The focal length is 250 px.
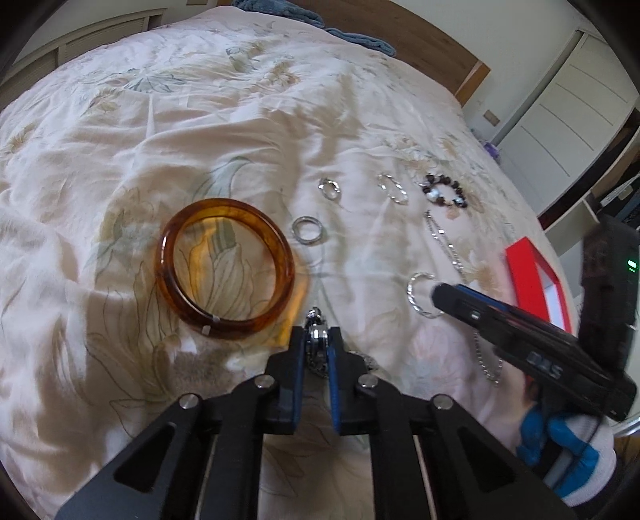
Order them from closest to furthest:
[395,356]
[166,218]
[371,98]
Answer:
[166,218]
[395,356]
[371,98]

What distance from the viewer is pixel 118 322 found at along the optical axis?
0.074 metres

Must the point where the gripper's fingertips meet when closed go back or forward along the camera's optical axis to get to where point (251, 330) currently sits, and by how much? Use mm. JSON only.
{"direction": "back", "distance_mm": 19}

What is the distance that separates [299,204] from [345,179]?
0.061 metres

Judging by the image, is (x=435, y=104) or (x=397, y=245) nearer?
(x=397, y=245)

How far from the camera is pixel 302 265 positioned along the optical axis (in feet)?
0.483

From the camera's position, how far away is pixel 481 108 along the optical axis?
1.300 m

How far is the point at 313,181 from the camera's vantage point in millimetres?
189

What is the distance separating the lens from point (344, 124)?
24.9 cm

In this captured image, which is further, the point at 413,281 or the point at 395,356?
the point at 413,281

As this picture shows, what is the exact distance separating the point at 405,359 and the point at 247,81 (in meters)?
0.356

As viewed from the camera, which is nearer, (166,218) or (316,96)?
(166,218)

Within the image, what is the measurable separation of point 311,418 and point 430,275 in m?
0.146

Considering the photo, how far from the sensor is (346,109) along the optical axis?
0.270m

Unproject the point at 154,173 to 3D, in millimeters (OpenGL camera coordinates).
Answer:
(-91, 54, -108)

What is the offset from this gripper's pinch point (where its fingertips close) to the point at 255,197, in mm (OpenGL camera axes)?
(-39, 80, -16)

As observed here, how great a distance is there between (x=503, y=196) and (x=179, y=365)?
666 mm

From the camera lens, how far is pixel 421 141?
1.168 feet

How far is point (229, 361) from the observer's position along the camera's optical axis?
0.101m

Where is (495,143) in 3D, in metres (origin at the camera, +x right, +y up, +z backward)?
(1.520, 1.071, -1.474)

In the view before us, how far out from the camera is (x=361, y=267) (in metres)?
0.163

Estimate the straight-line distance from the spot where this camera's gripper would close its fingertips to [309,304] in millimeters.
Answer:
16

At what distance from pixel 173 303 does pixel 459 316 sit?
0.548 feet

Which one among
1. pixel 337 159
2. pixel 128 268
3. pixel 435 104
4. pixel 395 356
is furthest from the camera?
pixel 435 104

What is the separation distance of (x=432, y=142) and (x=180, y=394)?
502 millimetres

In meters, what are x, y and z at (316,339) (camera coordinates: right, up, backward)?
(0.000, -0.033, -0.114)

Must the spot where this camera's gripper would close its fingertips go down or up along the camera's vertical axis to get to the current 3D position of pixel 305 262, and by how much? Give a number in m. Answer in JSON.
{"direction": "up", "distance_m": 0.039}
